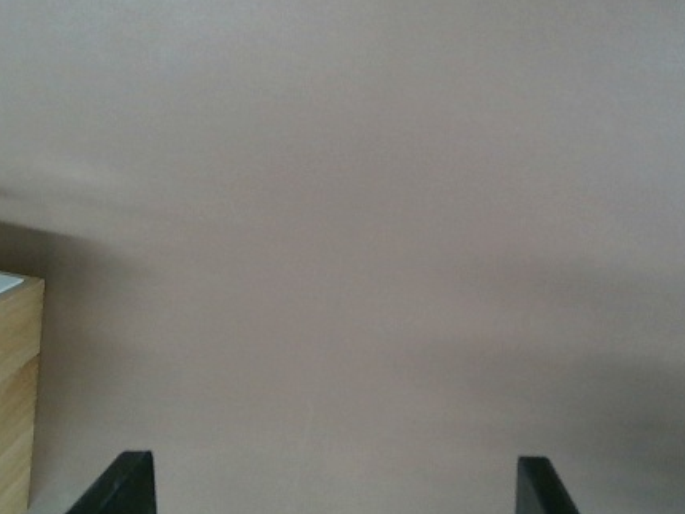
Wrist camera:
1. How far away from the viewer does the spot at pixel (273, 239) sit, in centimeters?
The spot at pixel (273, 239) sits about 56.4 cm away.
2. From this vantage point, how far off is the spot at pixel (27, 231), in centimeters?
Close to 57.7 cm.
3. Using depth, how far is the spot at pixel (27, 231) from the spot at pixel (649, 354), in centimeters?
The distance is about 58.9 cm.
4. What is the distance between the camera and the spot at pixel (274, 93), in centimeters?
It's roughly 53.2 cm from the lens.
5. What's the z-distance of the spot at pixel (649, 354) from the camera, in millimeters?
I'd estimate 569 mm.
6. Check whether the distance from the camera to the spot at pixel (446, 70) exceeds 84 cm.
No.
